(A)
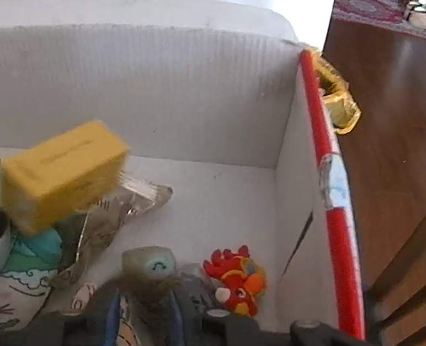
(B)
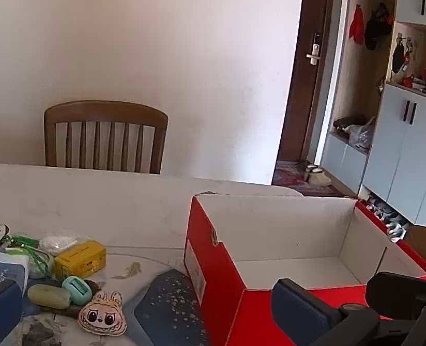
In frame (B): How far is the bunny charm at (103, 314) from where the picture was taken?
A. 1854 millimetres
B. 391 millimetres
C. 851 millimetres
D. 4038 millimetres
B

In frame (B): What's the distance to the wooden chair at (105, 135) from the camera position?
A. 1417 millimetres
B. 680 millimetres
A

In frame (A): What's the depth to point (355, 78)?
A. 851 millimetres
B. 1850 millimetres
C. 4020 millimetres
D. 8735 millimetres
B

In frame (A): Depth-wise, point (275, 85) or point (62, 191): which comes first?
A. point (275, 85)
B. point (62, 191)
B

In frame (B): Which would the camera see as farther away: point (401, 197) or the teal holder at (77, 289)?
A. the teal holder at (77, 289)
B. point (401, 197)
B

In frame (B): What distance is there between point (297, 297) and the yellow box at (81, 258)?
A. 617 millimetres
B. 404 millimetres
B

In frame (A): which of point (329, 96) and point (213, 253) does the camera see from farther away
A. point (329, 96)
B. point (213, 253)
A

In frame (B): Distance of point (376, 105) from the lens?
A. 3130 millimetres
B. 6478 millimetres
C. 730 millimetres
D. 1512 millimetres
A

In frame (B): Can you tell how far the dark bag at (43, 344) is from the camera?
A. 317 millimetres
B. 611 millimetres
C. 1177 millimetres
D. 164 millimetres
A

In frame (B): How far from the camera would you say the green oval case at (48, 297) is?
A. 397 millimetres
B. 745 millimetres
A

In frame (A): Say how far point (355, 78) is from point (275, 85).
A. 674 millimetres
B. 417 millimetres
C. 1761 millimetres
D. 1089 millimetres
C

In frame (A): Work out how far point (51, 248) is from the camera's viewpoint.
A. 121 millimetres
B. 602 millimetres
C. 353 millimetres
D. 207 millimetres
D

